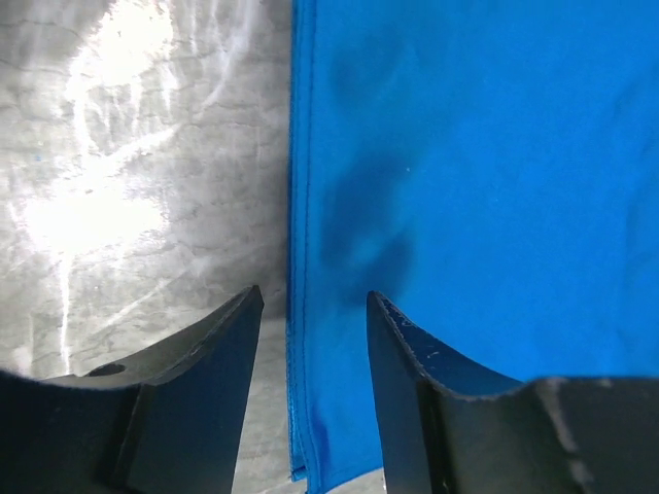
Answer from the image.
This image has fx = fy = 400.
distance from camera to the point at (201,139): 12.5 centimeters.
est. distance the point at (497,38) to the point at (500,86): 1.5 centimeters.
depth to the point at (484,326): 18.4 centimeters.
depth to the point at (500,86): 13.8 centimeters.
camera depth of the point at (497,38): 13.0 centimeters.
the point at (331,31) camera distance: 11.8 centimeters.
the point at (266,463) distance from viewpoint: 19.5 centimeters.
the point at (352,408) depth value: 18.4 centimeters.
